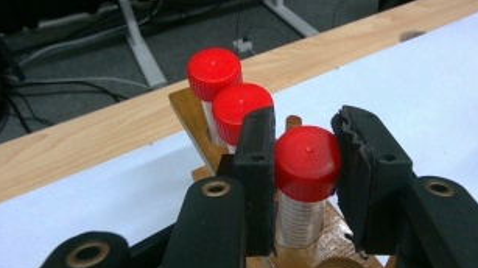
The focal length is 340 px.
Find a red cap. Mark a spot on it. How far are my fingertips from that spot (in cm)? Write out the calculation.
Where the fingertips would meet: pixel (306, 144), depth ≈ 11.2 cm
Red cap: pixel (309, 159), depth ≈ 8.7 cm
Ahead = object depth - fingertip depth = 8.7 - 11.2 = -2.5 cm
Right of the fingertips ≈ -0.2 cm
Down from the fingertips ≈ 0.2 cm
Straight-line distance = √(ahead² + right² + down²) = √((-2.5)² + (-0.2)² + 0.2²) = 2.5 cm
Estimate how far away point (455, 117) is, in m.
0.298
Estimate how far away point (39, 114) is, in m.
1.266
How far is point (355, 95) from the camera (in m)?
0.322
